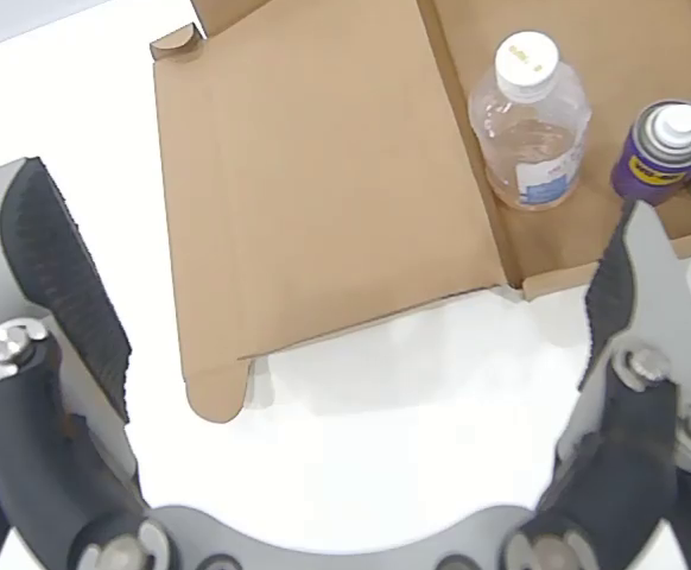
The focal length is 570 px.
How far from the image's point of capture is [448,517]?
1.395 ft

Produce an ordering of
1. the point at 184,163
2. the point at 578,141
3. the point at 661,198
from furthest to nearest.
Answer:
the point at 184,163 > the point at 661,198 > the point at 578,141

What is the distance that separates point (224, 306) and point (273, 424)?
100mm

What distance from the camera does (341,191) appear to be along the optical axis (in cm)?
43.0

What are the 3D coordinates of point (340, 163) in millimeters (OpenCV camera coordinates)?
(-4, -93, 432)

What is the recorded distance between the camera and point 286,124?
1.513ft

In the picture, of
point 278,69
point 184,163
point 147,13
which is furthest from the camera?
point 147,13

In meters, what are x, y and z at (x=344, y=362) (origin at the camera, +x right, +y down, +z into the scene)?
(0.000, 0.059, 0.459)

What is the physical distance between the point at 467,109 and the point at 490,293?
145 millimetres

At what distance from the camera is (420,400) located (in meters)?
0.439

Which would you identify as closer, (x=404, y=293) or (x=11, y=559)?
(x=404, y=293)

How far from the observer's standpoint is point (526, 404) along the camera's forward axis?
0.417m

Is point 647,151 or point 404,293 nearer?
point 647,151

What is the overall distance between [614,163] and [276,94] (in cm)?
27.9

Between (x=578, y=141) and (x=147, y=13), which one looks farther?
(x=147, y=13)

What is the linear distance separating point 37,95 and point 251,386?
0.400 meters

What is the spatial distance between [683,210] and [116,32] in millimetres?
560

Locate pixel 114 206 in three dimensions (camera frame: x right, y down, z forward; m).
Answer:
(-0.221, -0.075, 0.542)

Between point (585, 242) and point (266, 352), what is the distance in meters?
0.251

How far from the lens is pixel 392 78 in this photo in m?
0.414

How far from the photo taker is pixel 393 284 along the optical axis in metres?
0.402

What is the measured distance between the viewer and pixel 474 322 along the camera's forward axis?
0.434m

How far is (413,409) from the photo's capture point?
1.444ft
